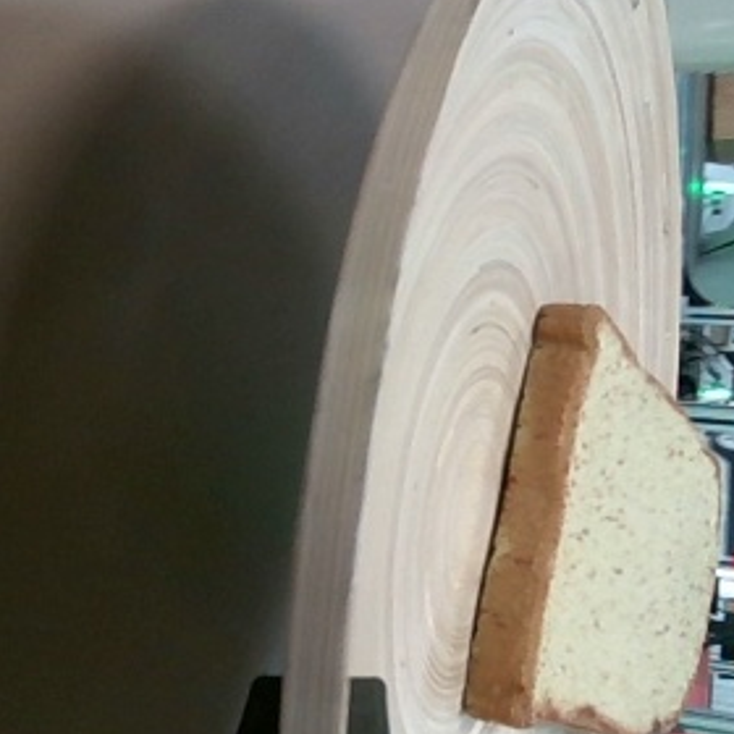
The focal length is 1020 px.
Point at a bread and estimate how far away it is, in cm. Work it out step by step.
Position in the image: (604, 536)
Endpoints: (571, 723), (641, 368)
Apparent size = √((641 − 571)² + (723 − 368)²) = 362 px
True size ≈ 10.3 cm
Depth = focal length × true size / apparent size = 1020 × 10.3 / 362 = 29.0 cm
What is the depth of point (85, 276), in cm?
18.3
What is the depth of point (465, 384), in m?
0.24
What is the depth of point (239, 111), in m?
0.23
